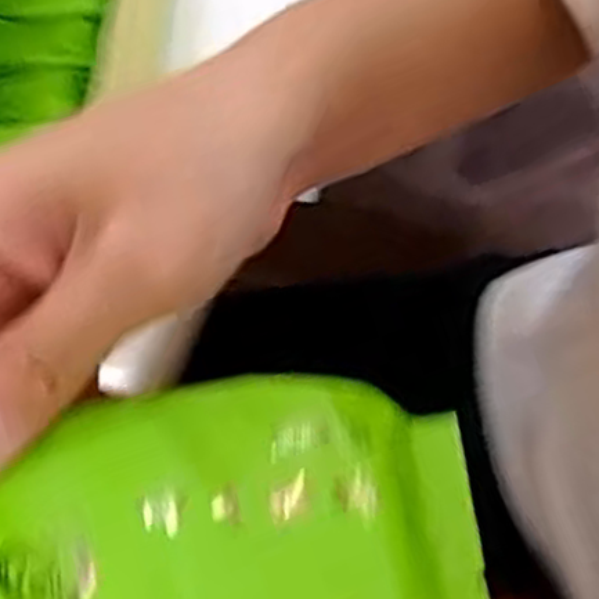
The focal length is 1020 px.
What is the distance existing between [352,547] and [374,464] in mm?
19

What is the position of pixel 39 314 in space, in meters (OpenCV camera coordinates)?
(-0.054, 0.003, 0.215)

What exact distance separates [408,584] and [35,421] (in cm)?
8.3

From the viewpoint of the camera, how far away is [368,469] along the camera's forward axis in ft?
0.70

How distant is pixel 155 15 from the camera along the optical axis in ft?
1.64

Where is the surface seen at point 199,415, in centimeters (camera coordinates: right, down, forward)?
(-2.1, 2.4, 22.1)

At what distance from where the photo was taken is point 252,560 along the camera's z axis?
20.3 centimetres

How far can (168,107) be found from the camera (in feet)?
0.77

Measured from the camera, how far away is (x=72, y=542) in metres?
0.20

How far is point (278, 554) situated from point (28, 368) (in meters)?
0.06

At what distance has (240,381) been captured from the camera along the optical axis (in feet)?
0.74

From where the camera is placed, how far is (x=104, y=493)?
0.21 metres

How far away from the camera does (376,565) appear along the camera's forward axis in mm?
202

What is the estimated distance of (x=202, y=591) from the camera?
199mm

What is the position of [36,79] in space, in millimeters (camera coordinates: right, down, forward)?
(-100, -84, 384)
